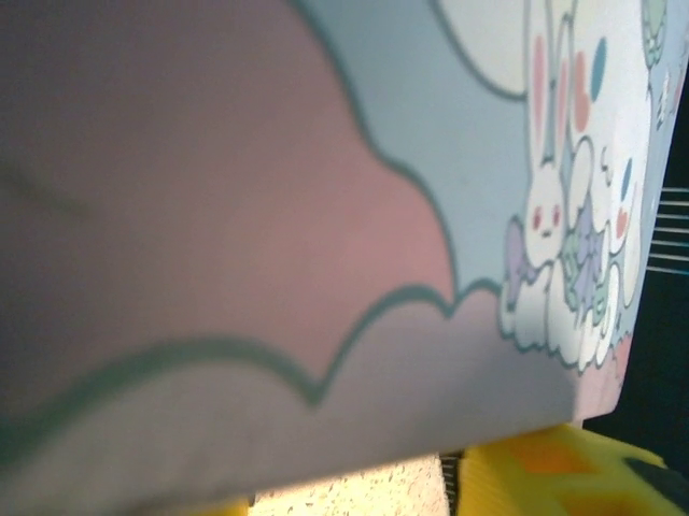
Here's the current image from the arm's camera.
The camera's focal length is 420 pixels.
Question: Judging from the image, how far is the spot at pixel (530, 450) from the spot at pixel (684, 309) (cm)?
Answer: around 63.8 centimetres

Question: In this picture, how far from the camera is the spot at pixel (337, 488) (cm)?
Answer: around 14.9 centimetres

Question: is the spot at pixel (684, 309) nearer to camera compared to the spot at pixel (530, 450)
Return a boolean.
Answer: false

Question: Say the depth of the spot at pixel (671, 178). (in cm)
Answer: around 57.2 centimetres

